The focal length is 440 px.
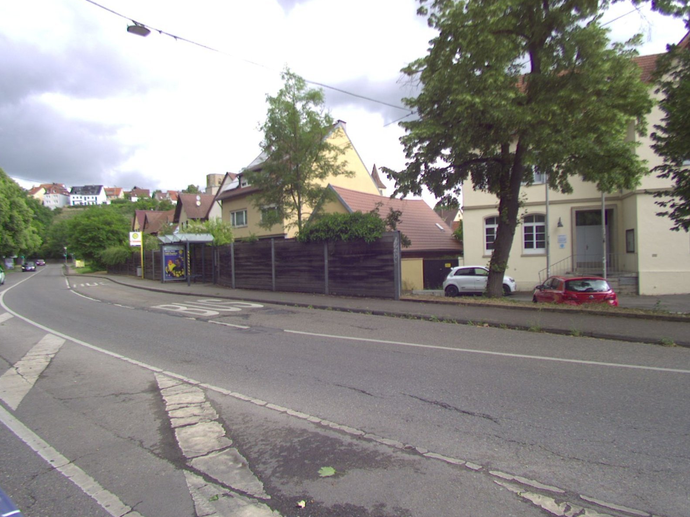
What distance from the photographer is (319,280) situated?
51.4 ft

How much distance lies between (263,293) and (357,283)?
178 inches

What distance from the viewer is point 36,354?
7038 mm

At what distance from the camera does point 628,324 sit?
854cm

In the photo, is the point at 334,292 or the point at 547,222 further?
the point at 547,222

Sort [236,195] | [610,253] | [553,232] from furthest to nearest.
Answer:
[236,195] > [553,232] > [610,253]

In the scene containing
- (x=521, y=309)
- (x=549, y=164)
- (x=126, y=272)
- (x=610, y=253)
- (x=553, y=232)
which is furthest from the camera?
(x=126, y=272)

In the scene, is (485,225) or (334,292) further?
(485,225)

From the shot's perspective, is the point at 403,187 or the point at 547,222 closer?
the point at 403,187

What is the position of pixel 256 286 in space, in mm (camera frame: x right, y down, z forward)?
(-3781, 1138, 18310)

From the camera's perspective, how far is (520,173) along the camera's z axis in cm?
1343

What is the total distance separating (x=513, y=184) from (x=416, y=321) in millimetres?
5936

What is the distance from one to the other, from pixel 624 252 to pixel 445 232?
15.8m

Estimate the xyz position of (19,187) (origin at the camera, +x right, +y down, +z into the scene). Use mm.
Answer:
(-39388, -8355, 50650)

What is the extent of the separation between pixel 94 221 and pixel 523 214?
45765mm

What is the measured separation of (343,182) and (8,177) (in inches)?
1993

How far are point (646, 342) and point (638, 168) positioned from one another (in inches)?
291

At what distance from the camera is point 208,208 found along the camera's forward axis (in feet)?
190

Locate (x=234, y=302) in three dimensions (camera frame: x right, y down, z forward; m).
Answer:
(-3.92, 1.52, 15.27)

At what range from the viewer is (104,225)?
47576 mm

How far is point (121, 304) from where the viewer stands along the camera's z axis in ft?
53.6

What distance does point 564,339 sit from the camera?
311 inches

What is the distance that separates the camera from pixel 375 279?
1392 centimetres
